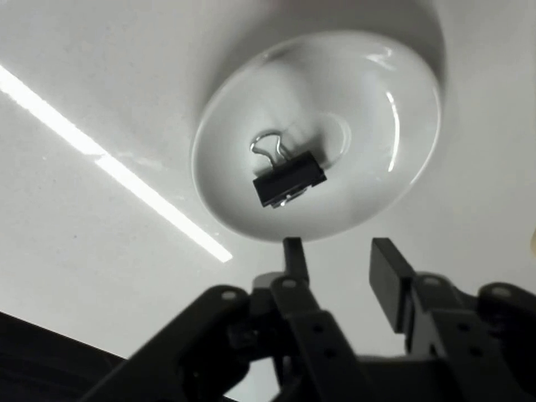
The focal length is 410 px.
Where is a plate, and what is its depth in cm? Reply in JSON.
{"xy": [372, 128], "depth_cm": 19.8}
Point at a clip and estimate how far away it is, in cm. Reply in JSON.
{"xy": [291, 180], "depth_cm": 19.5}
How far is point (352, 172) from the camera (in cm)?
21.4
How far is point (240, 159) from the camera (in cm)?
19.2
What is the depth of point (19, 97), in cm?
15.8
